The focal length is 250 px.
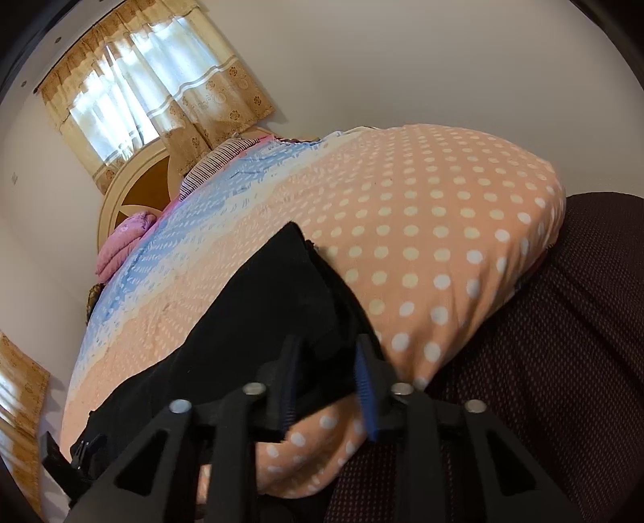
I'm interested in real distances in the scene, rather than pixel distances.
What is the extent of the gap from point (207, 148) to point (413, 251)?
1836 millimetres

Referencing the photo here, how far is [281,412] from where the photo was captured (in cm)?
6.5

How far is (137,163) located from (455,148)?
2034 millimetres

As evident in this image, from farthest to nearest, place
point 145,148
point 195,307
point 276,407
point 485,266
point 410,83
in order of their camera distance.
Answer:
1. point 145,148
2. point 410,83
3. point 195,307
4. point 485,266
5. point 276,407

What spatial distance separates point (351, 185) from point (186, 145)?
1.771m

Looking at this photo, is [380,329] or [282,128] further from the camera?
[282,128]

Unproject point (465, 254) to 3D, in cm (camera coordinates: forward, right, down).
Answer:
(12.1, 7.8, -1.2)

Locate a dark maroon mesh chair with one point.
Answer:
[543, 362]

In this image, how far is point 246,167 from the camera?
2.920 ft

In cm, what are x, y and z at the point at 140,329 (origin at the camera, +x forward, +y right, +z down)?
(39.7, -37.8, 10.8)

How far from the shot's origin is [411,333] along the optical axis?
0.383 ft

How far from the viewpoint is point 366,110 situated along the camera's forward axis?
4.571ft

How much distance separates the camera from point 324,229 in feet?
0.684

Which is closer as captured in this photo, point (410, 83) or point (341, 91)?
point (410, 83)

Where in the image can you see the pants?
(258, 322)

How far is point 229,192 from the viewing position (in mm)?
724

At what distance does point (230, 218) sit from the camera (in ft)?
1.678

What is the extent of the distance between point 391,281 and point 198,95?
76.50 inches

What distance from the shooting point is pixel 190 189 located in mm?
1312
